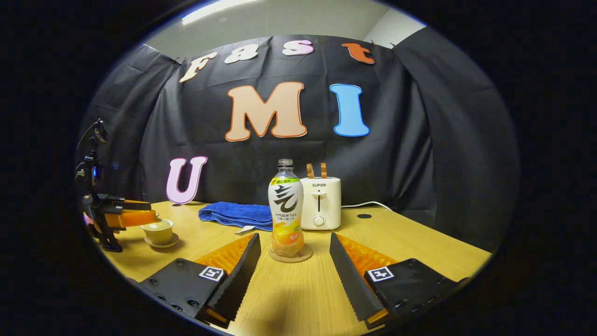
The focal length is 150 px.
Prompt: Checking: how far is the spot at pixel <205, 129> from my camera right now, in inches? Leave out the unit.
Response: 26.0

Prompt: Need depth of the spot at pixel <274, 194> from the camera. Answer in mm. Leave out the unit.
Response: 237

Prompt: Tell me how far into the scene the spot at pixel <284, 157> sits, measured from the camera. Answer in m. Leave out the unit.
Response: 0.655

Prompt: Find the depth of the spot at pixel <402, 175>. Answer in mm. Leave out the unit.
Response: 592

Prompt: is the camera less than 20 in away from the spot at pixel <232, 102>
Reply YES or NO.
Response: NO

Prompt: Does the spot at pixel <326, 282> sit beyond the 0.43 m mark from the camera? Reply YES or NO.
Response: NO

